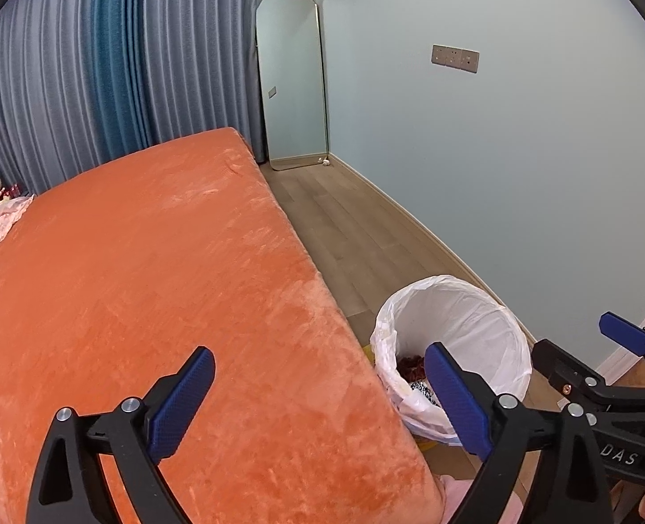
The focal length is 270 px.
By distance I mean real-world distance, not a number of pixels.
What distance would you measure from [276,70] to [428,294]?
1.959 m

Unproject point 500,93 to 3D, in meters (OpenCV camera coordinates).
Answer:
(0.639, -0.607, 0.685)

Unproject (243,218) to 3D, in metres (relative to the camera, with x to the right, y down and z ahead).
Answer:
(-0.184, -0.101, 0.616)

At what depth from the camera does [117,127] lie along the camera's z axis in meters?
1.348

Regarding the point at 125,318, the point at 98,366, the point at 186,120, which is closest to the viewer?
the point at 98,366

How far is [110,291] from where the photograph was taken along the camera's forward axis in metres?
0.440

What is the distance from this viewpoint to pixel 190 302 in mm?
427

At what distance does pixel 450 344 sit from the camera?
48.9 cm

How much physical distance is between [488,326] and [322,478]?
1.204 feet

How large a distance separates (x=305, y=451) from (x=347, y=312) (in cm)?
77.7

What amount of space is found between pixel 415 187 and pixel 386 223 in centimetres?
26.4

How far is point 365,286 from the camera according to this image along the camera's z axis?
1133 mm

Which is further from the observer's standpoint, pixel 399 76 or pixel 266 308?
pixel 399 76

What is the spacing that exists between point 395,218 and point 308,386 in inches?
52.22

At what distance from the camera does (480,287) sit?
1.050 meters

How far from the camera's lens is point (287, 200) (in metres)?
1.661

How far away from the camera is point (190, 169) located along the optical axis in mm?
879

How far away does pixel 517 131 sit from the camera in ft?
2.278

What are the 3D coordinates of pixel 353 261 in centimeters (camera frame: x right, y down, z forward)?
(14.2, -0.4, 124.6)

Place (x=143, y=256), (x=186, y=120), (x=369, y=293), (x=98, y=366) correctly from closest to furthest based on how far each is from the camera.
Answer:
(x=98, y=366) < (x=143, y=256) < (x=369, y=293) < (x=186, y=120)

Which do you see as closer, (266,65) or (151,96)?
(151,96)

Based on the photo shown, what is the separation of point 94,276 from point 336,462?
0.619m

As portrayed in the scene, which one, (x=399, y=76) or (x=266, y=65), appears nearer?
(x=399, y=76)
